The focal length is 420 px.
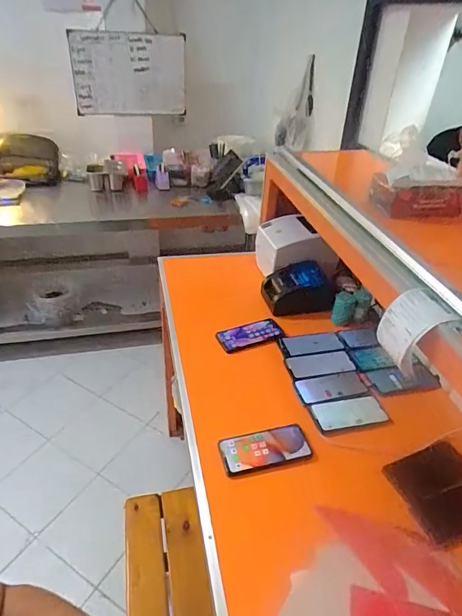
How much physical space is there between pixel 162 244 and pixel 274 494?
1.653 metres

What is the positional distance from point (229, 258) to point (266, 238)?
0.568 ft

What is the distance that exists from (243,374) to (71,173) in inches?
57.58

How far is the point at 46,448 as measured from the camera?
5.988 ft

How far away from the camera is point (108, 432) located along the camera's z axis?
6.268 feet

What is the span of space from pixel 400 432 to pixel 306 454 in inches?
8.22

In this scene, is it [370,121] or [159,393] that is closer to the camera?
[370,121]

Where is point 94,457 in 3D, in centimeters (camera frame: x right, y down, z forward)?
(-58.4, 64.1, 180.3)

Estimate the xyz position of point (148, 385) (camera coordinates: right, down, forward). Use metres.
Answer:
(-0.416, 0.393, 2.122)

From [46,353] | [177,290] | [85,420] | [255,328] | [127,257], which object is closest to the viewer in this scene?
[255,328]

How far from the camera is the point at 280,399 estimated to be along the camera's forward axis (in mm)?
1721

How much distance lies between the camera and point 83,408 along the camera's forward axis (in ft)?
6.650

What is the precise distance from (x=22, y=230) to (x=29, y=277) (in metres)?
0.702

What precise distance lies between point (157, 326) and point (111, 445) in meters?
0.651

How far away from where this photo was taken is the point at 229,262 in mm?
1461

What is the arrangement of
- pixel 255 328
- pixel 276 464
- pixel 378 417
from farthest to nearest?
pixel 255 328
pixel 378 417
pixel 276 464

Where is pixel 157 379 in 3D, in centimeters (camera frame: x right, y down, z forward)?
(-37.3, 36.2, 214.9)

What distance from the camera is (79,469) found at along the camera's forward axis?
1.757 metres

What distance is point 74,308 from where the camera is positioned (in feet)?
7.395

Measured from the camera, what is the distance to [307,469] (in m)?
1.043

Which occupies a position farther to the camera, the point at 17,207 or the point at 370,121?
the point at 17,207

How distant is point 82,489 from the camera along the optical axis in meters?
1.694

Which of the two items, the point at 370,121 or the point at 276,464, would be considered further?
the point at 370,121
